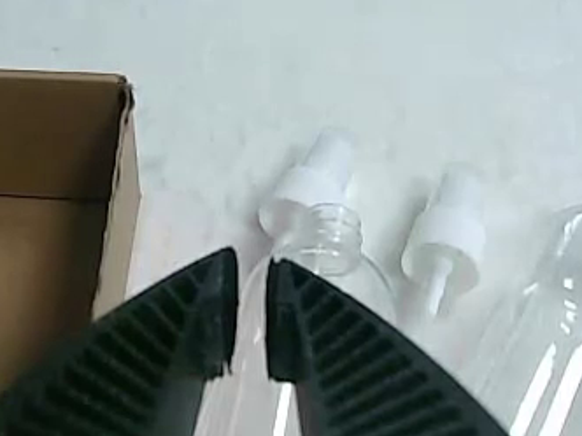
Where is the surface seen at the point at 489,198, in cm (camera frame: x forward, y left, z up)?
(30.2, -7.6, 0.7)

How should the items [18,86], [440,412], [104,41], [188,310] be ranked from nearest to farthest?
1. [440,412]
2. [188,310]
3. [18,86]
4. [104,41]

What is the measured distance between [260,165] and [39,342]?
10.5cm

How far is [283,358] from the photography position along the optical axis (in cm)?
12.6

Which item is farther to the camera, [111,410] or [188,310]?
[188,310]

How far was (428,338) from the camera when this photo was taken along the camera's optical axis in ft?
0.858

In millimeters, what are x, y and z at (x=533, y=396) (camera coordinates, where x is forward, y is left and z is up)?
(250, -75, -55)

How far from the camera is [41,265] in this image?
10.58 inches

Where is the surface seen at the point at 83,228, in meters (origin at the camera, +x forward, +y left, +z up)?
(0.278, 0.073, -0.004)

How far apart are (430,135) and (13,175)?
162 millimetres

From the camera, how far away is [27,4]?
0.370 meters

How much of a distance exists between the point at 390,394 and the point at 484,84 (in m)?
0.267

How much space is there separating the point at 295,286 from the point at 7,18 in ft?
0.933

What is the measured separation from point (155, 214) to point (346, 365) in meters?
0.189

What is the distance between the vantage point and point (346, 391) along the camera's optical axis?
10.4 cm

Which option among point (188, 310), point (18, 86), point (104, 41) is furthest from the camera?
point (104, 41)

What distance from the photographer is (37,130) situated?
0.252 meters

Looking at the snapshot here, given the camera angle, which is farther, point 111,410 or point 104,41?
point 104,41

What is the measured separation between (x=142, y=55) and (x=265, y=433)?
185mm

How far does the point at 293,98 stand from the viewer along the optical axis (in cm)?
33.4

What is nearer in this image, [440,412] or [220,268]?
[440,412]

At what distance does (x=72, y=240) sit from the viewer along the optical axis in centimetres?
27.5

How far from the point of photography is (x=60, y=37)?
1.163 feet
